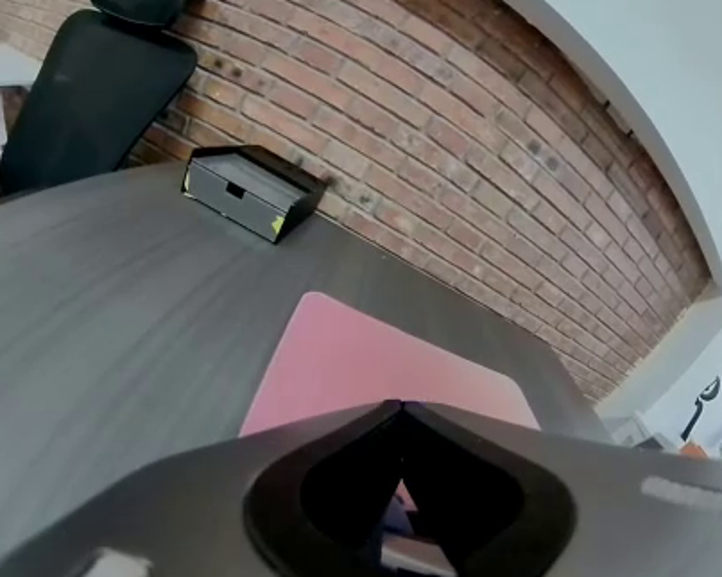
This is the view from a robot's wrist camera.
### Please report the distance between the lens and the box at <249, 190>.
~413 millimeters

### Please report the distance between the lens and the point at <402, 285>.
~584 millimeters

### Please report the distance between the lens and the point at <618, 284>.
~684 millimeters

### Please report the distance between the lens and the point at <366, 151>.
~596 millimeters

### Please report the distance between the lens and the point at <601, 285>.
~694 millimeters

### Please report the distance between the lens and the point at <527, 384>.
~501 millimeters

